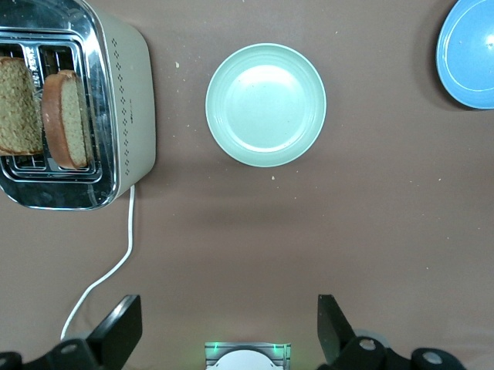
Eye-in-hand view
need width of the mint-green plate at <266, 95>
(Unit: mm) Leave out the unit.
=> 199
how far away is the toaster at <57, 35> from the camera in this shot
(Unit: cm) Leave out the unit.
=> 31.4
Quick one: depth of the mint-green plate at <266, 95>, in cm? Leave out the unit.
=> 50.3
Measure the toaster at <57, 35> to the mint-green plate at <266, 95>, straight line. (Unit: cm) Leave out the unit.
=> 29.9
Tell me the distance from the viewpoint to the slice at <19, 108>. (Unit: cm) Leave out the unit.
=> 33.6
